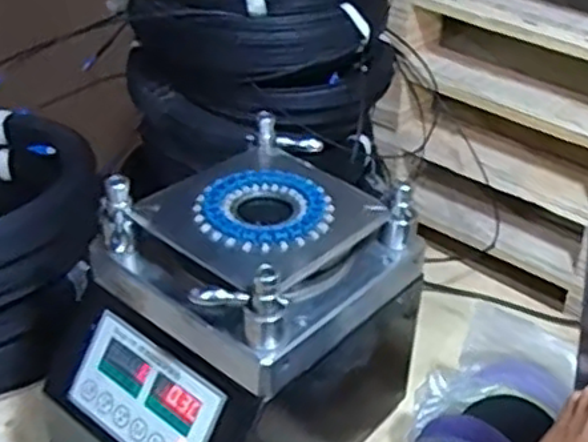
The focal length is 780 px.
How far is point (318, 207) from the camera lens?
0.71 m

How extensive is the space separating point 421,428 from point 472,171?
508 mm

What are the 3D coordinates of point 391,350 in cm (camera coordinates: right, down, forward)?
(11.0, 14.3, 87.7)

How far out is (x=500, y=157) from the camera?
1.14 m

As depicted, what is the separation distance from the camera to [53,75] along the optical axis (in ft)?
4.61

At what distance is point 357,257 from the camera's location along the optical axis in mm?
712

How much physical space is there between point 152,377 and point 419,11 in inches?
28.56

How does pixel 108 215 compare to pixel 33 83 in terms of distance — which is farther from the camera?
pixel 33 83

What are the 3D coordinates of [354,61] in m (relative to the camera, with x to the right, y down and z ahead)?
(0.080, -0.209, 1.019)

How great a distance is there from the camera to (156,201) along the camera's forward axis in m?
0.72

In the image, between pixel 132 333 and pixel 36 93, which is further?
pixel 36 93

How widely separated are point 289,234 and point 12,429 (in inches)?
15.34

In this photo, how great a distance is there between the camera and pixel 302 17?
93.7 centimetres

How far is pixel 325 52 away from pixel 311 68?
2.6 cm

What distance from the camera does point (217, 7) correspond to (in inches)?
35.98

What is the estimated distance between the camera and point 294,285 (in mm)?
653

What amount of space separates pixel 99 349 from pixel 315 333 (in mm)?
200

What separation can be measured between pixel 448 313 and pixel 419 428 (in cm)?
29.7

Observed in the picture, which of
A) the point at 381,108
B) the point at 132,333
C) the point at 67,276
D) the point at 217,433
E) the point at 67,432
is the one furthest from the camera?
the point at 381,108

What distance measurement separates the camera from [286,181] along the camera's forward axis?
746 mm

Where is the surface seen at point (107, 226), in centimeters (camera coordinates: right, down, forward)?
(-15.2, 0.3, 68.7)

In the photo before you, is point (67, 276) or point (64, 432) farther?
point (67, 276)

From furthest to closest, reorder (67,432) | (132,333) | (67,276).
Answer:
(67,276), (67,432), (132,333)
